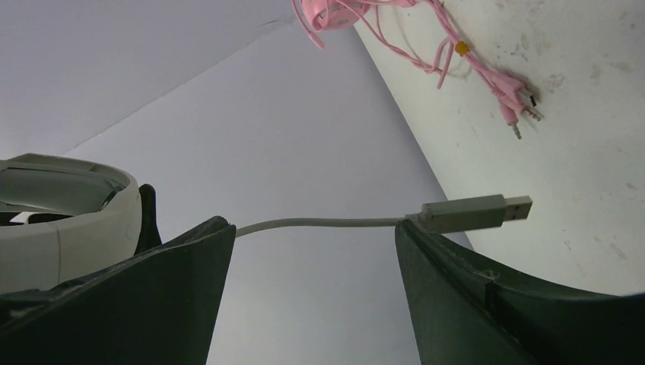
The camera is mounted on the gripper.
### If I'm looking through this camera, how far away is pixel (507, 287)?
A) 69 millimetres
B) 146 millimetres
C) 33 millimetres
A)

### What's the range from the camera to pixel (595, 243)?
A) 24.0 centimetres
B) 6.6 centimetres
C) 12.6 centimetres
A)

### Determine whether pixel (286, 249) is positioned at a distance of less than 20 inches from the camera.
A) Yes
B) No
B)

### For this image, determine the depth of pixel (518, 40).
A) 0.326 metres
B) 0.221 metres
B)

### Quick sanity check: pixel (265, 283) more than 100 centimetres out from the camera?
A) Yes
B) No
B)

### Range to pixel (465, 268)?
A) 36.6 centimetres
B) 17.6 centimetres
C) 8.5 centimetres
C)

